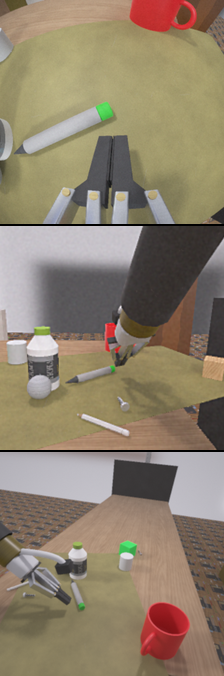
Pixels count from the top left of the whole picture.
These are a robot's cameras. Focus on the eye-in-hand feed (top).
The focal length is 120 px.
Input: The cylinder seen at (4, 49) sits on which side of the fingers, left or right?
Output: Left.
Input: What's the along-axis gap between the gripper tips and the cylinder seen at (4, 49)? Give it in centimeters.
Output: 10.4 centimeters.
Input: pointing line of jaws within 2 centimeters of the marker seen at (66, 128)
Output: No.
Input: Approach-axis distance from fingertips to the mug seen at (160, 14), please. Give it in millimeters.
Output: 137 millimeters.
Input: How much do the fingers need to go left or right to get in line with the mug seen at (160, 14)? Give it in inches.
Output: Right: 2.7 inches.
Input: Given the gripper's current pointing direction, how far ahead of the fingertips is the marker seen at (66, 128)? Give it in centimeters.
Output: 1.6 centimeters.
